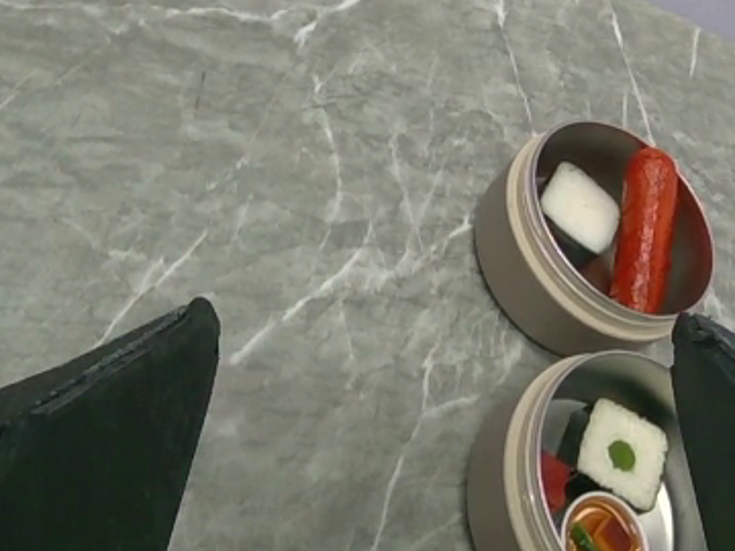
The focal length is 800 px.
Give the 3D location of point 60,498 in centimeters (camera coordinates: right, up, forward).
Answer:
(-3.6, -2.7, 10.3)

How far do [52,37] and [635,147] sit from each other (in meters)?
0.276

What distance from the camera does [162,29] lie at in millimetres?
380

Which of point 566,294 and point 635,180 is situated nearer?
point 566,294

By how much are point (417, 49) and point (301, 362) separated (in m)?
0.202

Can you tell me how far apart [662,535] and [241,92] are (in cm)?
28.1

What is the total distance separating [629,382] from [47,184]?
25.2cm

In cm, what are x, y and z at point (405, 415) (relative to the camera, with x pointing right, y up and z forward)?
(1.7, -5.8, 34.0)

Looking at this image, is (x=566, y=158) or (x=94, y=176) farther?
(x=566, y=158)

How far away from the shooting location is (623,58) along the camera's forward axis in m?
0.521

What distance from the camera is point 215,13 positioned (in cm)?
39.6

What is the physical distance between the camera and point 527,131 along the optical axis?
1.475ft

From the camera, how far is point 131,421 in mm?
121

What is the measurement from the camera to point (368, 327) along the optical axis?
35.2cm

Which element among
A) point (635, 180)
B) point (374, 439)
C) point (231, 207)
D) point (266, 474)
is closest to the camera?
point (266, 474)

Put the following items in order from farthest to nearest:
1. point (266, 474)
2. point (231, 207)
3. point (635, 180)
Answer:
point (635, 180) > point (231, 207) > point (266, 474)

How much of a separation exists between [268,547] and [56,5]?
248mm

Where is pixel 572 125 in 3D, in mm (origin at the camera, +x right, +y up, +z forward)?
(102, 74, 384)

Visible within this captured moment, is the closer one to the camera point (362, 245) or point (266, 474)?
point (266, 474)

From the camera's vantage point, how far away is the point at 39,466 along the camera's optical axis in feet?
0.320

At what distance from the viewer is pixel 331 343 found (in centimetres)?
34.2

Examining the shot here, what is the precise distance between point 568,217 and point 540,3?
19.8cm

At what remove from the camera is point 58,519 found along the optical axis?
0.336 feet
